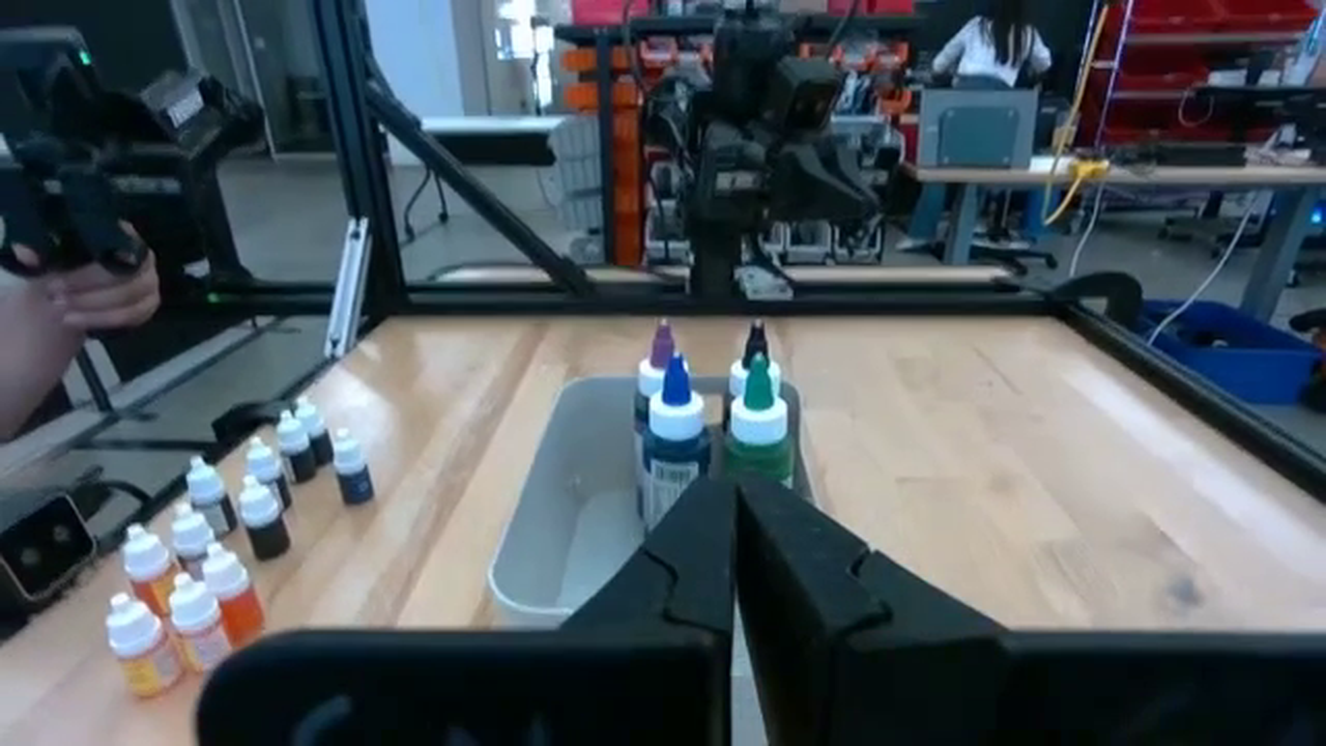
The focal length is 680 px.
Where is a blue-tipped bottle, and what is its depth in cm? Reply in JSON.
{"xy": [678, 444], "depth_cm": 33.0}
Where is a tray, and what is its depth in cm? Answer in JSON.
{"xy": [572, 537], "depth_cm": 38.8}
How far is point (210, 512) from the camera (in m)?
0.39
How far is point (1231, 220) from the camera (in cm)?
374.1
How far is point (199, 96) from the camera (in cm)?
78.1
